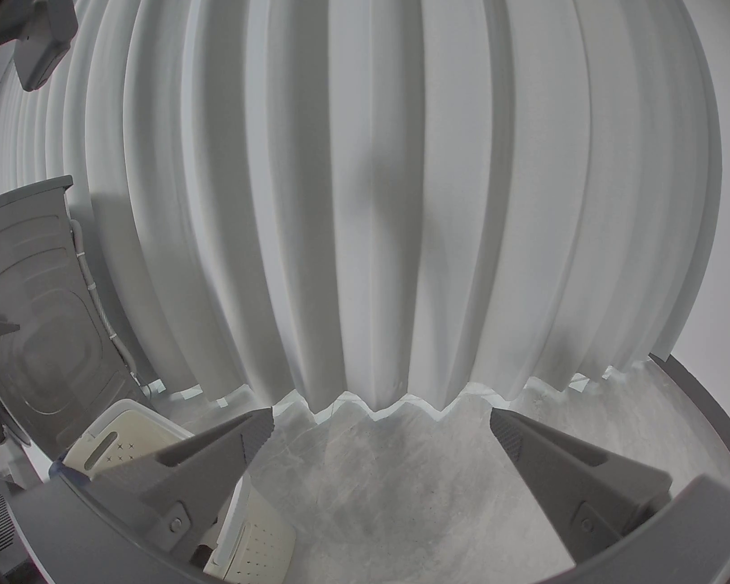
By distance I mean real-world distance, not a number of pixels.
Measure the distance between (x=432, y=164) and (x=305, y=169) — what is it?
263 mm

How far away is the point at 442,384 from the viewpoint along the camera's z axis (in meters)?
0.635

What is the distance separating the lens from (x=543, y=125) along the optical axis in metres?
0.368

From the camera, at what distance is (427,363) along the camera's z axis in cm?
64.4

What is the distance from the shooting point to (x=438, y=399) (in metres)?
0.668

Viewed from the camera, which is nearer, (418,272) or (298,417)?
(418,272)

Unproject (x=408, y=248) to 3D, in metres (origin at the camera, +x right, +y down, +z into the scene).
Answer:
(0.097, -0.097, 0.514)

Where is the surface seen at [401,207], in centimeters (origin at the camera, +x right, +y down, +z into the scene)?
(7.4, -17.4, 46.1)

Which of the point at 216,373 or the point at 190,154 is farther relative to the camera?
the point at 216,373

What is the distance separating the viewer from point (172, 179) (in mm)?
472

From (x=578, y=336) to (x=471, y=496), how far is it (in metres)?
0.570

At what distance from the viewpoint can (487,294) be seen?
573 mm

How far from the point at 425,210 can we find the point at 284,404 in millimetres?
750

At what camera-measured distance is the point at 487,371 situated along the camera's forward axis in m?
0.693

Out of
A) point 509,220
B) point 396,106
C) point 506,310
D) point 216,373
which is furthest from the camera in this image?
point 216,373

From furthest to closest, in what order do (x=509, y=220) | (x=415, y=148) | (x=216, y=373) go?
(x=216, y=373) > (x=509, y=220) > (x=415, y=148)

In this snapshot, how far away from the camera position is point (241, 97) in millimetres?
392

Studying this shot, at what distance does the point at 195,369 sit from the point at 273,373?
0.276 meters

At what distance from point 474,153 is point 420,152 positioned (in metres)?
0.112

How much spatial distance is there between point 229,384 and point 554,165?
1151mm

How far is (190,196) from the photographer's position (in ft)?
1.656

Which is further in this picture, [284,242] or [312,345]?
[312,345]

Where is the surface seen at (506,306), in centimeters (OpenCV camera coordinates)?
(39.1, 4.1, 58.3)
